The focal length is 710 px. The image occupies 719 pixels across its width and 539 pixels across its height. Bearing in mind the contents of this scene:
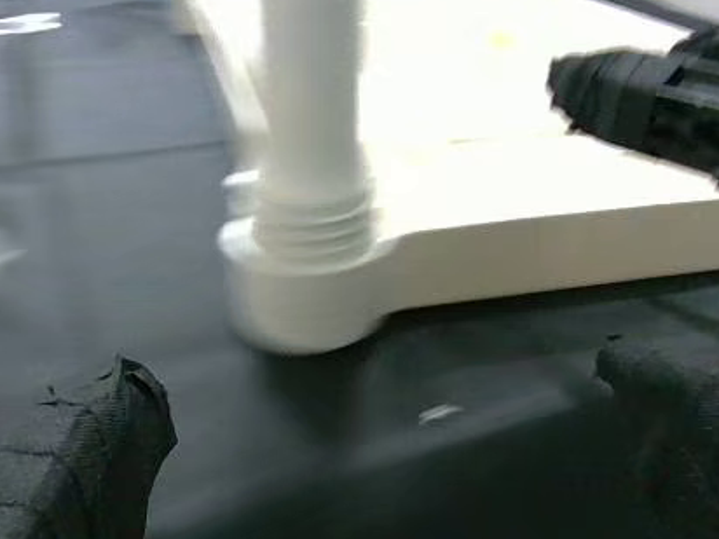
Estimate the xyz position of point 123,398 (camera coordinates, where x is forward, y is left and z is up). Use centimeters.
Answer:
(8.7, 3.0, -1.6)

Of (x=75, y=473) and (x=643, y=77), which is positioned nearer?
(x=75, y=473)

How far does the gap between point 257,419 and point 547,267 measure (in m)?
0.130

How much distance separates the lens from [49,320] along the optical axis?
26.7 centimetres

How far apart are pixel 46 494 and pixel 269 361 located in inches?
7.23

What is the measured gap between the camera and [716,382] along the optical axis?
0.271ft

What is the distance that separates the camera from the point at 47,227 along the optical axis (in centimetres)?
33.0

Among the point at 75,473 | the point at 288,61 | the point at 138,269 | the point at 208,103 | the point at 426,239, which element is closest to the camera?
the point at 75,473

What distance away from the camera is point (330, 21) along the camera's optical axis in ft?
0.671

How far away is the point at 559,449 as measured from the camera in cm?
22.5

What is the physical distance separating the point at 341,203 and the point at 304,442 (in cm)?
7.7

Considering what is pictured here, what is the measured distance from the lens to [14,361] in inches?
9.59

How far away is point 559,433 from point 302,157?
12.0 centimetres

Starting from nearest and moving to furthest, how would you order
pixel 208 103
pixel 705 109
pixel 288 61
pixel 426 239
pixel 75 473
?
1. pixel 75 473
2. pixel 705 109
3. pixel 288 61
4. pixel 426 239
5. pixel 208 103

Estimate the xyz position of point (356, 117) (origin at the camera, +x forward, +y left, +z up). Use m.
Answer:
(0.225, 0.001, 0.047)

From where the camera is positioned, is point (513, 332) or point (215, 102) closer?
point (513, 332)

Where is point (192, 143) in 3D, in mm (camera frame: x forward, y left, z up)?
(424, 100, 74)

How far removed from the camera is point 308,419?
22.4 centimetres

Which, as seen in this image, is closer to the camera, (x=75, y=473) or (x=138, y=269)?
(x=75, y=473)

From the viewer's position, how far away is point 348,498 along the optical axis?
0.202m

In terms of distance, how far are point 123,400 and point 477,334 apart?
0.195 metres

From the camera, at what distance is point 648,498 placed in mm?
92

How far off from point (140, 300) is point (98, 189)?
11.5cm
